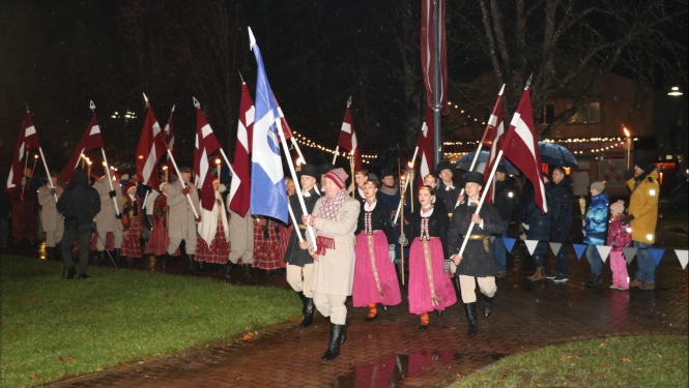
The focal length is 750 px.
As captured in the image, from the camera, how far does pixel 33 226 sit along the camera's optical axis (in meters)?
21.1

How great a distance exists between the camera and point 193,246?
1462cm

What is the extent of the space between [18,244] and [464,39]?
13921mm

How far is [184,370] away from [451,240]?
11.9 ft

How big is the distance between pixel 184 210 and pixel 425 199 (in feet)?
22.3

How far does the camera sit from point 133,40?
30297mm

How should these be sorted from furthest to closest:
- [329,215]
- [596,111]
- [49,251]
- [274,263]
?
[596,111] → [49,251] → [274,263] → [329,215]

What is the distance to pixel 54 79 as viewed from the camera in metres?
30.0

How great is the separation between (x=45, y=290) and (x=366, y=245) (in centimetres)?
591

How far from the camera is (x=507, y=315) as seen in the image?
9.88m

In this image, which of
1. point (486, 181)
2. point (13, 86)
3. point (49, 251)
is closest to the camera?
point (486, 181)

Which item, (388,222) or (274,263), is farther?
(274,263)

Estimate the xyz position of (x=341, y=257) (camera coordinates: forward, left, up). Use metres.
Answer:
(7.66, 0.03, -0.65)

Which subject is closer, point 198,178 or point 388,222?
point 388,222

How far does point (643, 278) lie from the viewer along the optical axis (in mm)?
11875

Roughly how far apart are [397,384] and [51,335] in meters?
4.47

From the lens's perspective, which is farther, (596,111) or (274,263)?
(596,111)

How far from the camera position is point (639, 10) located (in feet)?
61.9

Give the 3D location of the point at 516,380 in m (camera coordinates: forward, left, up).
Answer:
(6.72, -1.54, -1.67)

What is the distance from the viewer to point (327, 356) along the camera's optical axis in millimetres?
7656

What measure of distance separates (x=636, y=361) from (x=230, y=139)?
19.8 meters

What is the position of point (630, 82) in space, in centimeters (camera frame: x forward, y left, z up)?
(5238, -2001, 783)

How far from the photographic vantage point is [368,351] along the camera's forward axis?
26.3ft
